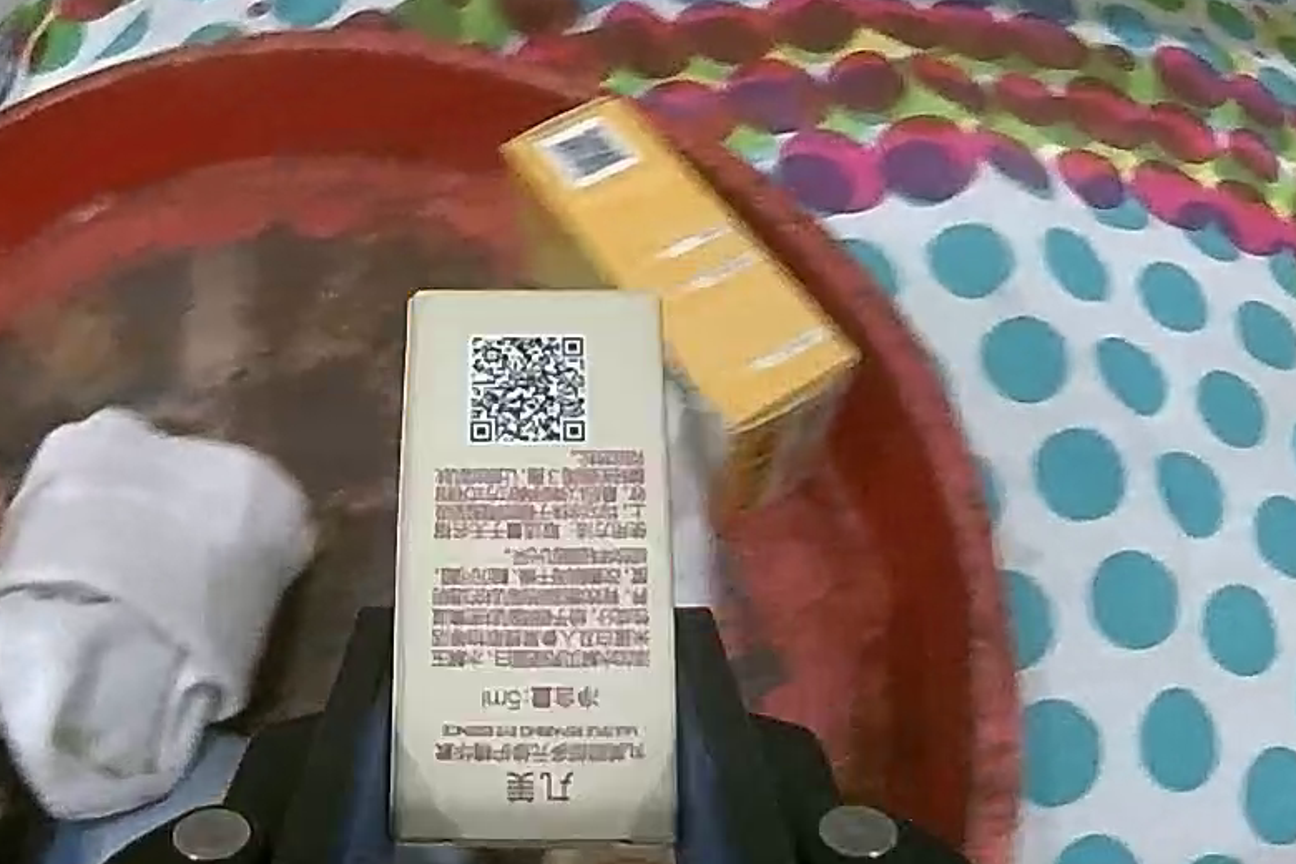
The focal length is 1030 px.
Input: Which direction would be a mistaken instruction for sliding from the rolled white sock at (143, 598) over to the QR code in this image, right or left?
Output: left
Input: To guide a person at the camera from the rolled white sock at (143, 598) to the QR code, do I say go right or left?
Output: right
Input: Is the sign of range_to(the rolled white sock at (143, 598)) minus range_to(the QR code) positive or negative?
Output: positive
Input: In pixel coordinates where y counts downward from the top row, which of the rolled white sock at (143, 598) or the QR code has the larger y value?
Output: the rolled white sock
